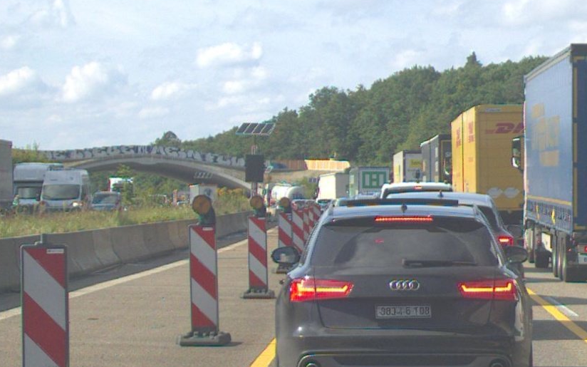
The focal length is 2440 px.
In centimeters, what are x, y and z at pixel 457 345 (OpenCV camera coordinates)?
(111, 109, 1656)

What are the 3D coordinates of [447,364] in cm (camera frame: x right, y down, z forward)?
(105, 123, 1661)

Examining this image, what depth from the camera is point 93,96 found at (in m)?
14.8

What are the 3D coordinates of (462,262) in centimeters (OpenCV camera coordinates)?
(121, 56, 1737)

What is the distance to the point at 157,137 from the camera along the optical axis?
1493 centimetres

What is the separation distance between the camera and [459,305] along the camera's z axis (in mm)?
16576

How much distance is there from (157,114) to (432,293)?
9.11 ft

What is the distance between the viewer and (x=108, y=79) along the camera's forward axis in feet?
48.1

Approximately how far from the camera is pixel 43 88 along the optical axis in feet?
48.5

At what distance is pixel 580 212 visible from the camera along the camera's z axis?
42268 millimetres

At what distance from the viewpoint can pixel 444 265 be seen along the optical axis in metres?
16.8

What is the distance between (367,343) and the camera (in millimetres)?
16689

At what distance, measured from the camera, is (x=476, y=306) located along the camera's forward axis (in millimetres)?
16724
